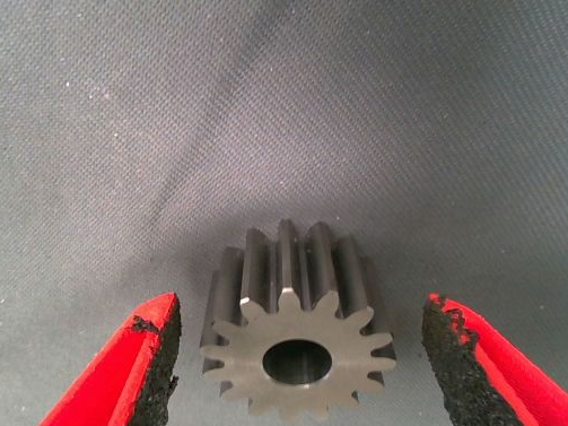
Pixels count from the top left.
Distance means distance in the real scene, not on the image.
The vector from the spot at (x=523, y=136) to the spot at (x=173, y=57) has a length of 0.075m.
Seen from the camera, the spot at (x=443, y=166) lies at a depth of 0.097m.
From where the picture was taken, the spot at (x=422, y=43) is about 0.082m away.
